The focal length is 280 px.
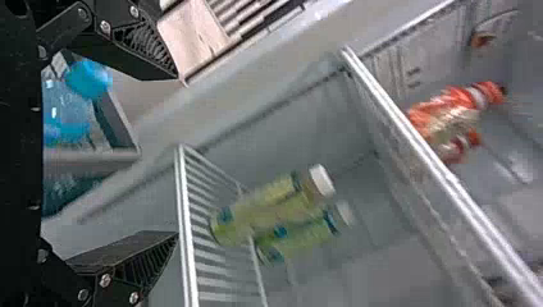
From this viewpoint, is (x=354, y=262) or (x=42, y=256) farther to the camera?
(x=354, y=262)

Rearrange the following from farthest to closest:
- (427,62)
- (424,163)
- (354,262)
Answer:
(354,262) → (427,62) → (424,163)

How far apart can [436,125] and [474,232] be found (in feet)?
0.525

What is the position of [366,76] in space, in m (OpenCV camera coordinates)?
(0.109, -0.091, 0.331)

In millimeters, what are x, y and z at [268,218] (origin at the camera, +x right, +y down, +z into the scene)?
(-10, 88, 371)

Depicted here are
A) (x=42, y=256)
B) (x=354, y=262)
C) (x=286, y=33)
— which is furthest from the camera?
(x=354, y=262)

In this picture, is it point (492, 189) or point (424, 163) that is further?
point (492, 189)

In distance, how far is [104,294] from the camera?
0.104m

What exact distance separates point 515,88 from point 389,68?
11.76 inches

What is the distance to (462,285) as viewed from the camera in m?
0.453

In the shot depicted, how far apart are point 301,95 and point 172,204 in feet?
1.125

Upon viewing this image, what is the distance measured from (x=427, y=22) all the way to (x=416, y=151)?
24.3 centimetres

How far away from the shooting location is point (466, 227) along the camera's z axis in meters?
0.224

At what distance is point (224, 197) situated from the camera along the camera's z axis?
19.40 inches

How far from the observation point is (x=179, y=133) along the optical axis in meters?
0.429

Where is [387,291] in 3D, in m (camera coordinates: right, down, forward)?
(0.209, 0.261, 0.519)

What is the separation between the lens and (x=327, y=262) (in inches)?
23.24

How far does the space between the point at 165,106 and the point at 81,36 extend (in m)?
0.314

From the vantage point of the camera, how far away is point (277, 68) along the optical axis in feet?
1.272

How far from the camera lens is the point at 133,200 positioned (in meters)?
0.524

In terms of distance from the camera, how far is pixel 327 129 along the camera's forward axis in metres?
0.524

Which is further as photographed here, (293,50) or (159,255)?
(293,50)

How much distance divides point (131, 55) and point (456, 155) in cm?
46.8
